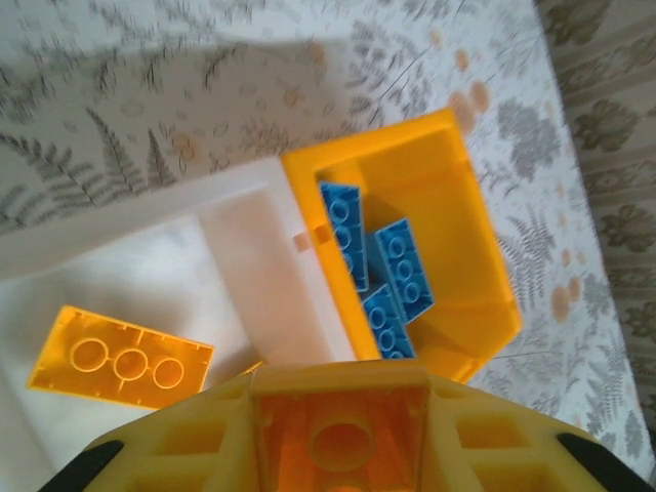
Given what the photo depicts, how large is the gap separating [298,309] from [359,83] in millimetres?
193

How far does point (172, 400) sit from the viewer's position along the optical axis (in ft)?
0.571

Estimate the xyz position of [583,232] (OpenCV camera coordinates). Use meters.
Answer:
(0.310, -0.018, 0.487)

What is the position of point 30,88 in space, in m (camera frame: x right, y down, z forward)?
(-0.132, -0.069, 0.173)

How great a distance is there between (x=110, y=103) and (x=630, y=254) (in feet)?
2.042

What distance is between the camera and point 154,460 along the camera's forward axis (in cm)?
5.9

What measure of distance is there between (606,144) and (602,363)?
0.278m

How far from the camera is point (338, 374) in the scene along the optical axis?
7.5 cm

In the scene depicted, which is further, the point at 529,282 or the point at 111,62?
the point at 529,282

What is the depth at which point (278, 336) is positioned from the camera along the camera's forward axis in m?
0.191

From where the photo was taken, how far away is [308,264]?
6.13 inches

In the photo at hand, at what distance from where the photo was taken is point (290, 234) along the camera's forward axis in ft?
0.501

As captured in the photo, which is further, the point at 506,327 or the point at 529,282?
the point at 529,282

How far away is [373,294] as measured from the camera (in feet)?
0.812

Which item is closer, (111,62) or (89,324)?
(89,324)

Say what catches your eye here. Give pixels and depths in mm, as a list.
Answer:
- orange-yellow plastic brick (338, 436): 80 mm

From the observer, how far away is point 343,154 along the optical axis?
17.1 centimetres

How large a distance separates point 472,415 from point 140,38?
22.5 cm
